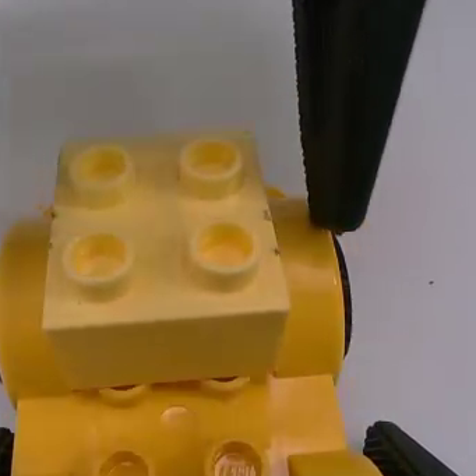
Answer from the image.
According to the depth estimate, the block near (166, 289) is 7.2 centimeters from the camera.
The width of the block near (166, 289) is 3.1 centimeters.
